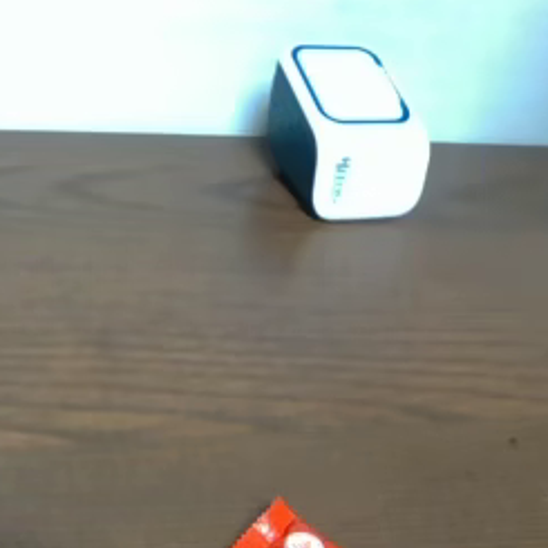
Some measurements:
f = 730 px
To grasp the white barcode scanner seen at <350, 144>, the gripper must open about 11 cm.
